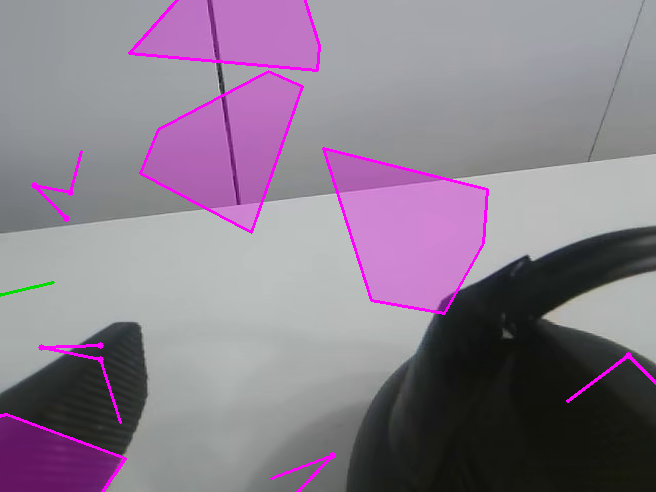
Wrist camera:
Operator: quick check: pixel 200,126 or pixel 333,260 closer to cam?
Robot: Pixel 333,260
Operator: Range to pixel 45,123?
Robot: Roughly 42.2 centimeters
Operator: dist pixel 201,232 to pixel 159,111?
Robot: Roughly 13.6 centimeters
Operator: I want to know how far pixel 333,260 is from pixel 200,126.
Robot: Roughly 19.3 centimeters
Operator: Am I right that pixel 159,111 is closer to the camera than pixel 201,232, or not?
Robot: No
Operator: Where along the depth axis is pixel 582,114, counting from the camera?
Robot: Roughly 59.7 centimeters
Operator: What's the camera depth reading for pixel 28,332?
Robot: Roughly 28.2 centimeters
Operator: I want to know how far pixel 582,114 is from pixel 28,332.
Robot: Roughly 51.7 centimeters
